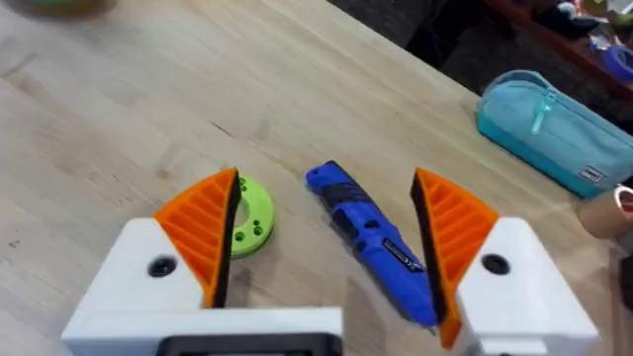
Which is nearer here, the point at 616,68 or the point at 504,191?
the point at 504,191

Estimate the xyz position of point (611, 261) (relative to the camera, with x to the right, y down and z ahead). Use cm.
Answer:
(32.3, 9.9, 40.2)

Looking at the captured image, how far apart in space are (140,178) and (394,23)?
63.97 inches

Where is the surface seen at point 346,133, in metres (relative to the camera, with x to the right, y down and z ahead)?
(0.025, -0.038, 0.345)

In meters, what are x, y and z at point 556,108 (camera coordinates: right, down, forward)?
(0.244, -0.067, 0.374)

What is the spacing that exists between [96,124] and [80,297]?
125 millimetres

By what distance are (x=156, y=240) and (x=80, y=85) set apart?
8.80 inches

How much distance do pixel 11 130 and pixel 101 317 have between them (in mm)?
233

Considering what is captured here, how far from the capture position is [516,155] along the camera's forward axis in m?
0.41

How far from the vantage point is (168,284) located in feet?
0.35

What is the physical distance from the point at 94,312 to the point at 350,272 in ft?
0.73

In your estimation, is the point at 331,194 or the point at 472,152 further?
the point at 472,152

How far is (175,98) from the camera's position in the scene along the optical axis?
30.2cm

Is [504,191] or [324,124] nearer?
[324,124]

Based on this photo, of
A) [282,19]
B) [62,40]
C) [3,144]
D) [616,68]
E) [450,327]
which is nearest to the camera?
[450,327]

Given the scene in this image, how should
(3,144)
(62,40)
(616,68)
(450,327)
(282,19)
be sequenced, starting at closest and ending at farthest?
(450,327) < (3,144) < (62,40) < (282,19) < (616,68)

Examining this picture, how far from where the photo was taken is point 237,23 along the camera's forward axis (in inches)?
13.79

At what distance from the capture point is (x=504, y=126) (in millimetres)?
396

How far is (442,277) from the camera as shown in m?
0.12

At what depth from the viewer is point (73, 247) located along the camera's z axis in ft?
0.79

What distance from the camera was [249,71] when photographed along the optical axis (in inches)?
13.19

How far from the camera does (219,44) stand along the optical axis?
335 mm

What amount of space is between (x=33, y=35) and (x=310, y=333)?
12.89 inches
